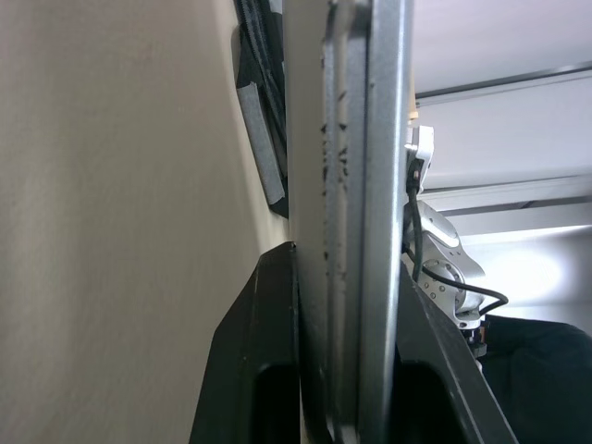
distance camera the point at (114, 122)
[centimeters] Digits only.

9.9

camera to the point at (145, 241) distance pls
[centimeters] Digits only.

10.4

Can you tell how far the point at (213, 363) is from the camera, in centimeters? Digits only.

6.2

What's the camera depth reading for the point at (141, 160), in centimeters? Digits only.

10.8

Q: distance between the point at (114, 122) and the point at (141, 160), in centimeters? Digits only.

1.3

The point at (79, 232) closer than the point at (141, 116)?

yes

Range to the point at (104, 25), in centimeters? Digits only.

9.8

